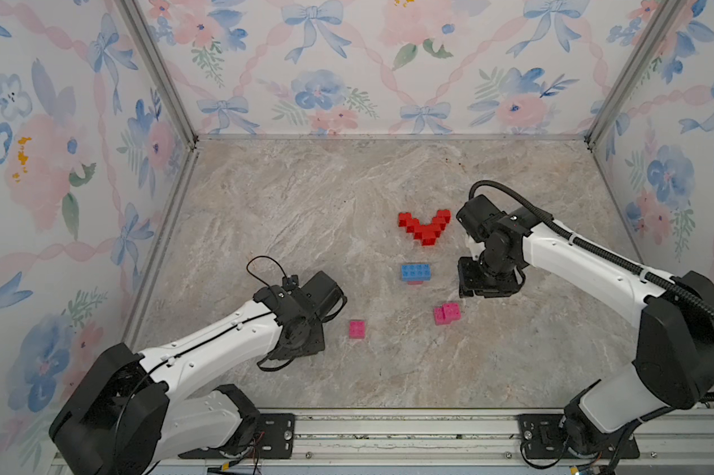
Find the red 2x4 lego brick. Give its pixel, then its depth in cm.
(422, 231), 100.9 cm
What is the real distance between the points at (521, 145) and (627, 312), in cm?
78.7
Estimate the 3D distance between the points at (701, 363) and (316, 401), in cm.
61.4
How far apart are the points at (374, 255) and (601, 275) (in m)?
0.55
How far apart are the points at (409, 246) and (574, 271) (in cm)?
49.4
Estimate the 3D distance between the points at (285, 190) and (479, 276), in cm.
56.8
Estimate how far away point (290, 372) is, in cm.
83.2
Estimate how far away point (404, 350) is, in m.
0.86
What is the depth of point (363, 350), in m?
0.86
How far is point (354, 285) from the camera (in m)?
0.95
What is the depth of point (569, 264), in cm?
55.3
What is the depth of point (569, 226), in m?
1.05
